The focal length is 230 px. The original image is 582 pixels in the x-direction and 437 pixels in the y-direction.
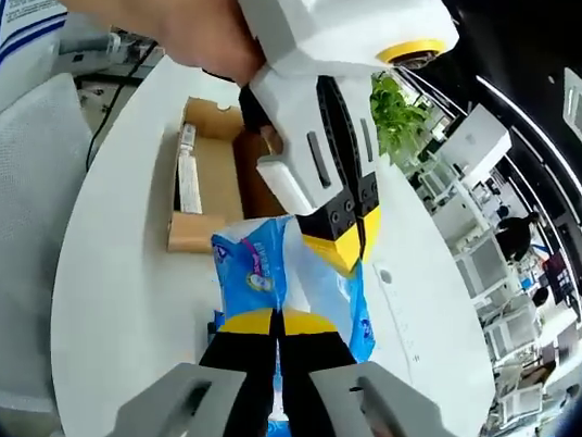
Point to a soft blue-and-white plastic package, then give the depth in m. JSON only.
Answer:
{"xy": [274, 274], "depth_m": 0.129}

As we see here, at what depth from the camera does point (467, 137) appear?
3.981 metres

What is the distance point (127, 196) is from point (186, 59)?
28.5 centimetres

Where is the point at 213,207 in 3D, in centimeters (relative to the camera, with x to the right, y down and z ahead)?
(-12.8, -1.8, 36.1)

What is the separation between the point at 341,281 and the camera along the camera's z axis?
5.33 inches

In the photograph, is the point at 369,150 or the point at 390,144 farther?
the point at 390,144

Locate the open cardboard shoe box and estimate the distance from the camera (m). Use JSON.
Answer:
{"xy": [214, 175], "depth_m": 0.406}

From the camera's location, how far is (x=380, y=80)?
536mm

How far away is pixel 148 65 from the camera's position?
1.685m

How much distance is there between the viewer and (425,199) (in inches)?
122.02

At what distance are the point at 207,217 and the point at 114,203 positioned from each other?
0.566 ft

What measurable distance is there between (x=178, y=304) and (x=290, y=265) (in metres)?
0.193

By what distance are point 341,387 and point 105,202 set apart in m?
0.361

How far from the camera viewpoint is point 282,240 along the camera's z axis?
13.7cm

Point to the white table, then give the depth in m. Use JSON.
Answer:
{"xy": [113, 277], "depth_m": 0.212}

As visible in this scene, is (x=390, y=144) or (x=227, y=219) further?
(x=390, y=144)

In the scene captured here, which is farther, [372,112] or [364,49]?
[372,112]

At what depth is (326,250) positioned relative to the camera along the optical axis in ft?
0.387

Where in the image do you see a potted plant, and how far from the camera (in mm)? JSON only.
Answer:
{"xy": [396, 121], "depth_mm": 593}

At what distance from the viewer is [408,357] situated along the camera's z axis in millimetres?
366

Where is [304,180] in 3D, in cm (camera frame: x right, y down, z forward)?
(0.6, -1.5, 9.3)
